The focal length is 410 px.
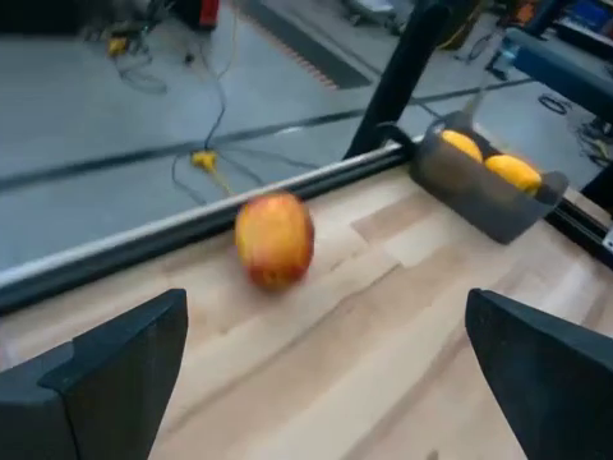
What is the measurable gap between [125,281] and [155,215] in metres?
1.252

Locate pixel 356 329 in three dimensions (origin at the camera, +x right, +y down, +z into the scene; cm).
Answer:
(4.8, 9.5, 39.9)

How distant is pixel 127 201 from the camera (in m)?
1.536

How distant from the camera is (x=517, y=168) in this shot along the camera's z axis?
0.592 metres

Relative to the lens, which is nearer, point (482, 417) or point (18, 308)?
point (18, 308)

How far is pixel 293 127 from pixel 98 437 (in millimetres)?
2314

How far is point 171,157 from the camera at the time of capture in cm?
178.9

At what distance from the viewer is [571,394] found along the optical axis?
7.3 cm

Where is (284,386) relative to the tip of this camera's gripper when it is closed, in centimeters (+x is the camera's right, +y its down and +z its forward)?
(-2.5, 10.7, 22.4)

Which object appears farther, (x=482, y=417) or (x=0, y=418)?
(x=482, y=417)

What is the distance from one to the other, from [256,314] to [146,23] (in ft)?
9.080

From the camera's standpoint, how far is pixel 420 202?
23.31 inches

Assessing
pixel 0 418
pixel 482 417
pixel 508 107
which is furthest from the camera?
pixel 508 107

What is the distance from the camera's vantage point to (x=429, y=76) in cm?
365.6

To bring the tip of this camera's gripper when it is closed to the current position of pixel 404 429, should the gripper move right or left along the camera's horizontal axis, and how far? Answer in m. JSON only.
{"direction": "right", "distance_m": 0.074}

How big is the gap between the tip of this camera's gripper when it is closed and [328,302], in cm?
30.6

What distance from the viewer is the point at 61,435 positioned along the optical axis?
57 mm

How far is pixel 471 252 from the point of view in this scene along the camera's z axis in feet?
1.792

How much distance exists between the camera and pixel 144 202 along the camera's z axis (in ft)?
5.117

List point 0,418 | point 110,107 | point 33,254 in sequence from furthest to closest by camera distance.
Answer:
point 110,107 → point 33,254 → point 0,418

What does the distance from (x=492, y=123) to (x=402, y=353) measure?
3.278 metres

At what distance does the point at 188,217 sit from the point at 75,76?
200.8 centimetres

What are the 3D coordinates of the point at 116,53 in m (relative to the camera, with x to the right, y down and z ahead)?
(-1.045, -0.975, 2.237)

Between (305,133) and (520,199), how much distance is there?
6.052ft

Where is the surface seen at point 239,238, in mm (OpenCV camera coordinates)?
(-62, 8, 381)

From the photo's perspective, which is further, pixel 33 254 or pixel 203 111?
pixel 203 111

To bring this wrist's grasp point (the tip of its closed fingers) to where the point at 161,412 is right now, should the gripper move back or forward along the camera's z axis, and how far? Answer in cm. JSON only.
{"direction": "back", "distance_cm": 2.0}
